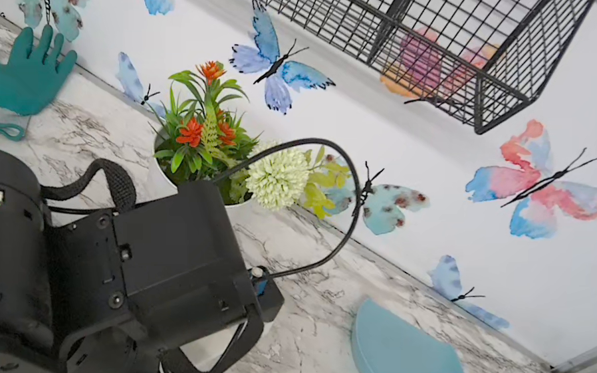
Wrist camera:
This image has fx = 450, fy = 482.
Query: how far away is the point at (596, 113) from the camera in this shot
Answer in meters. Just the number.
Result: 0.555
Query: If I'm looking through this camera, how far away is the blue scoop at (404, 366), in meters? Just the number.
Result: 0.567
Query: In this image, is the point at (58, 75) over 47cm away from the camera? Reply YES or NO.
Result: YES
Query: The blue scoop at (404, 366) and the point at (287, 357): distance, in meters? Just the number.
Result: 0.150
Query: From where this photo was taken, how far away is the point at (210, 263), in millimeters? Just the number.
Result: 176
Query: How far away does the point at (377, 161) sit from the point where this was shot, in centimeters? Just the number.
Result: 64.1
